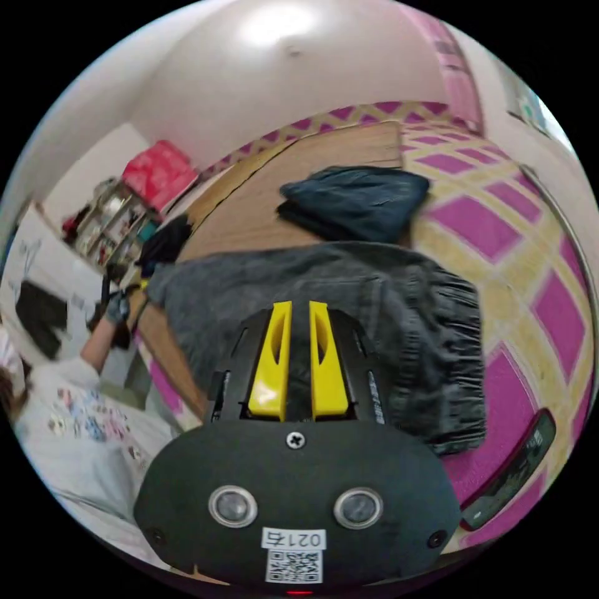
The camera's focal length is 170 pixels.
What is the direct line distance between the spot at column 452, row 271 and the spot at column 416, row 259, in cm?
9.6 cm
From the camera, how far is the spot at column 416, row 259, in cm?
19.7 cm
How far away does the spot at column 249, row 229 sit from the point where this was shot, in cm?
52.0 cm
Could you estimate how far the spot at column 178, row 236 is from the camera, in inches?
27.5 in
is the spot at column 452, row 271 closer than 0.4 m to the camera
yes
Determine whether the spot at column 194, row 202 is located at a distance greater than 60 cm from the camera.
yes
